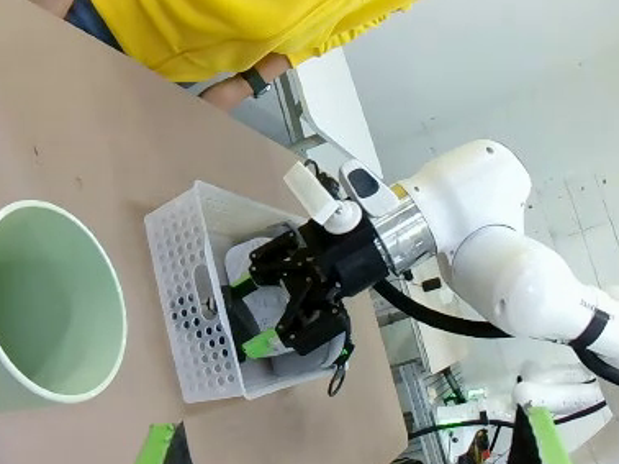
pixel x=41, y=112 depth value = 487 millimeters
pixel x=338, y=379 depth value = 726 millimeters
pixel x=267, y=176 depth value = 916 millimeters
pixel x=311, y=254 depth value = 585 millimeters
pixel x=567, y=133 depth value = 3447 millimeters
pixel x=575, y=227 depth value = 3360 millimeters
